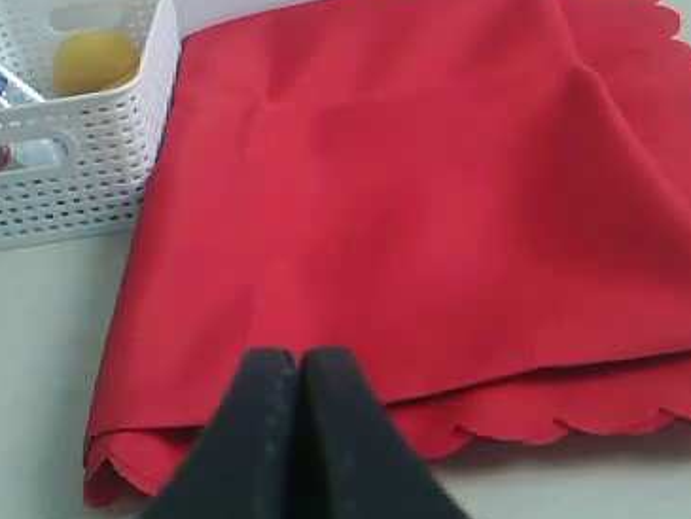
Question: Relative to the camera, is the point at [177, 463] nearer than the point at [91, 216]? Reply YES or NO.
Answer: YES

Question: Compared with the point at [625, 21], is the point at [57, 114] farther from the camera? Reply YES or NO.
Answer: NO

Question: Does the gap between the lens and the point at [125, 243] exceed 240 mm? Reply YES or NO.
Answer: YES

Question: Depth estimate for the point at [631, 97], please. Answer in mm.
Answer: 539 mm

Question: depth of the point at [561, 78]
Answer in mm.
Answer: 554 mm

